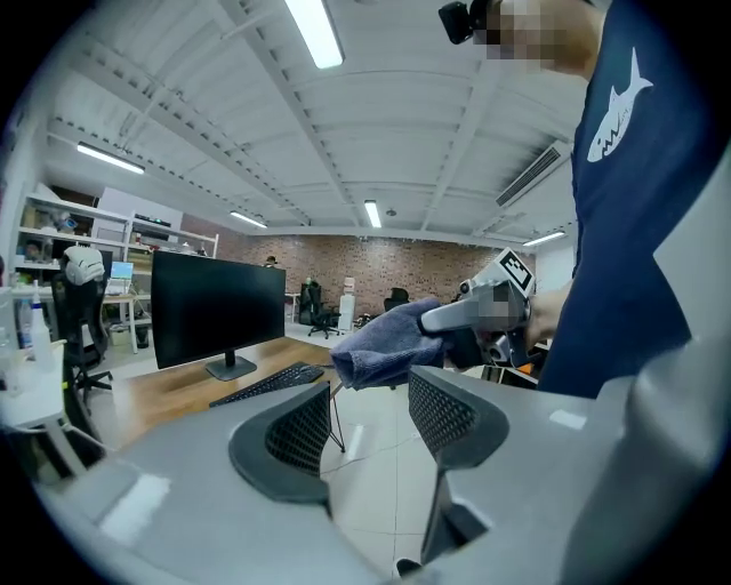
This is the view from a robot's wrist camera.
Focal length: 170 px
Depth to the keyboard seen at (274, 381), please. Answer in metres.
About 0.56 m
How far back from the lens is the cloth seen at (383, 344) (metres)?
About 0.16 m
Please report the distance between the lens and the spot at pixel (378, 130). Answer in metres.
About 1.60 m
At what distance from the camera does the spot at pixel (342, 224) appear (metres)?
About 4.69 m
how far away is the keyboard seen at (274, 381) from the cloth seen at (383, 344)
Answer in metres.
About 0.61 m
How far off is the spot at pixel (281, 221) from whoever took this picture (metres)?
About 4.70 m
